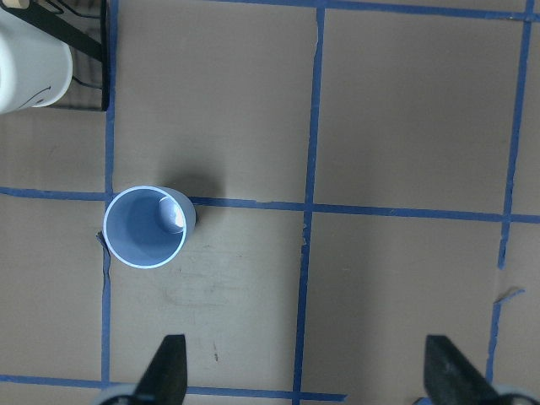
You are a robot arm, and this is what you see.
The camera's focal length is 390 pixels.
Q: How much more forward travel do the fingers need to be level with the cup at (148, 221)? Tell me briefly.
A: 30.4cm or so.
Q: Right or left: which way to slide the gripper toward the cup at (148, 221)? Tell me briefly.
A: Should be left.
